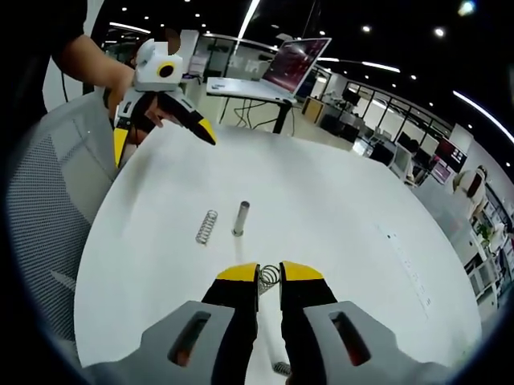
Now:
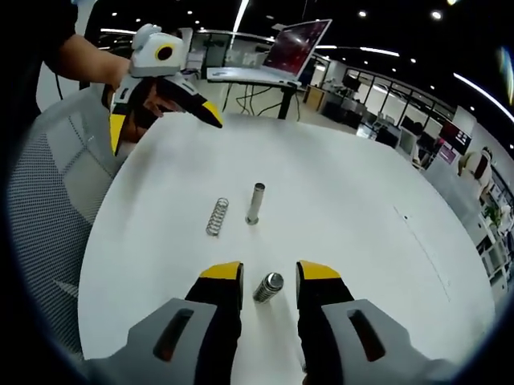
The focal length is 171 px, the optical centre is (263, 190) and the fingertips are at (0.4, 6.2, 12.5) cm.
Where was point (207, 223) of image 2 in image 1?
[197, 232]
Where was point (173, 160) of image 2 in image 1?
[169, 168]
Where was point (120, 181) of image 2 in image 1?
[119, 185]
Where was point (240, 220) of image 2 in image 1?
[227, 232]
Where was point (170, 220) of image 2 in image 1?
[164, 228]
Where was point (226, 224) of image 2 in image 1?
[214, 234]
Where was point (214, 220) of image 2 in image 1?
[203, 230]
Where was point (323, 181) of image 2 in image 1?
[309, 200]
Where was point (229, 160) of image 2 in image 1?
[221, 174]
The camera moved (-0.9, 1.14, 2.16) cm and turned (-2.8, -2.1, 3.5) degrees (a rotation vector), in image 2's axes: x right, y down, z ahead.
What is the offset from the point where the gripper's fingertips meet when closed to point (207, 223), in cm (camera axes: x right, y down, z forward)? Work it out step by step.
In image 1: (197, 232)
Lens distortion: small
Without the rotation = (197, 232) rotated by (2.8, 2.1, -3.5) degrees = (207, 226)
Shift in y = 226 - 223 = 3 px, too small to triangulate
Estimated depth ≈ 19.6 cm
Right of the camera ≈ -6.8 cm
Down from the camera ≈ 4.0 cm
Offset = (right, down, depth) - fingertips = (-6.8, 4.0, 19.6) - (0.4, 6.2, 12.5) = (-7.2, -2.2, 7.1) cm
Is that point where the fingertips would close? no
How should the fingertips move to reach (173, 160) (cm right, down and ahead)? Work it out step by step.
In image 1: (169, 168)
Lens distortion: too large to triangulate
Estimated depth ≈ 27.8 cm
Right of the camera ≈ -16.4 cm
Down from the camera ≈ -5.5 cm
Offset = (right, down, depth) - fingertips = (-16.4, -5.5, 27.8) - (0.4, 6.2, 12.5) = (-16.8, -11.7, 15.3) cm
Is that point where the fingertips would close? no
